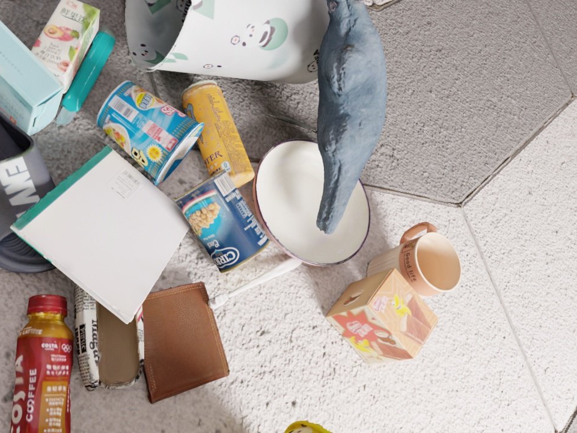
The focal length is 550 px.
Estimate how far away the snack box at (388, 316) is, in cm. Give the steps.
Endpoints: (350, 283), (415, 356)
Actual span ≈ 13.1 cm
Apparent span = sqrt((415 - 350)^2 + (356 - 283)^2) = 98 px
Depth = focal length * actual span / apparent span = 550 * 13.1 / 98 = 73.5 cm
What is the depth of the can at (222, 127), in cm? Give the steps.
Endpoints: (196, 82), (238, 188)
Actual span ≈ 15.5 cm
Apparent span = sqrt((238 - 196)^2 + (188 - 82)^2) = 114 px
Depth = focal length * actual span / apparent span = 550 * 15.5 / 114 = 74.8 cm
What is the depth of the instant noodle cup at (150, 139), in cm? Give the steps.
Endpoints: (106, 98), (184, 157)
Actual span ≈ 12.3 cm
Apparent span = sqrt((184 - 106)^2 + (157 - 98)^2) = 98 px
Depth = focal length * actual span / apparent span = 550 * 12.3 / 98 = 69.0 cm
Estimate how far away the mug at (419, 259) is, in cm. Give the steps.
Endpoints: (367, 276), (431, 223)
Actual span ≈ 11.9 cm
Apparent span = sqrt((431 - 367)^2 + (276 - 223)^2) = 83 px
Depth = focal length * actual span / apparent span = 550 * 11.9 / 83 = 78.9 cm
